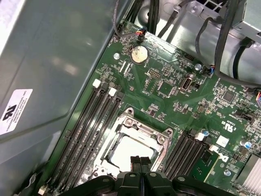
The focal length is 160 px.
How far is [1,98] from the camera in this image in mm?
78

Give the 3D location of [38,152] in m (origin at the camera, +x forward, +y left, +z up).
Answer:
(0.176, 0.102, -0.057)

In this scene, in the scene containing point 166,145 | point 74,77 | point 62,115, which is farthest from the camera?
point 166,145

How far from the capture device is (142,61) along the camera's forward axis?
0.194 meters

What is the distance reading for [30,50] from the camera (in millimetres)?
81

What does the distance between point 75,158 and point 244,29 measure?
22.3 cm

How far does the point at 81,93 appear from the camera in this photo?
0.660 feet

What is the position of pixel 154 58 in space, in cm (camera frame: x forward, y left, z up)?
(19.8, -2.9, 5.1)

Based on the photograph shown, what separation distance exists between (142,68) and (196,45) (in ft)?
0.261

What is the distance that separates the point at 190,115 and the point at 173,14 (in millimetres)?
132

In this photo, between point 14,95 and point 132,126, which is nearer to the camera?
point 14,95

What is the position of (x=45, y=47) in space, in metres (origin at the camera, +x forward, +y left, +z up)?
(0.090, 0.048, 0.030)

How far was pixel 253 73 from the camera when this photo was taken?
0.684 ft

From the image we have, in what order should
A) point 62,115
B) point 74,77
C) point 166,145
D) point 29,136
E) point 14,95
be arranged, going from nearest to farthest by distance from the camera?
1. point 14,95
2. point 29,136
3. point 74,77
4. point 62,115
5. point 166,145

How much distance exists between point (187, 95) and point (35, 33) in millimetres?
173

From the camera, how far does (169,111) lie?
0.202 metres

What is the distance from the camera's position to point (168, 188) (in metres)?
0.090

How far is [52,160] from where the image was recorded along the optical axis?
20.9 centimetres

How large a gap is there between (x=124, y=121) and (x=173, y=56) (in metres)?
0.100

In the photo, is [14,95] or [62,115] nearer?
[14,95]

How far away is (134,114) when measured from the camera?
20.3 centimetres

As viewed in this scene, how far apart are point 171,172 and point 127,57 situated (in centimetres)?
15.5

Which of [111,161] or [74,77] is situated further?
[111,161]
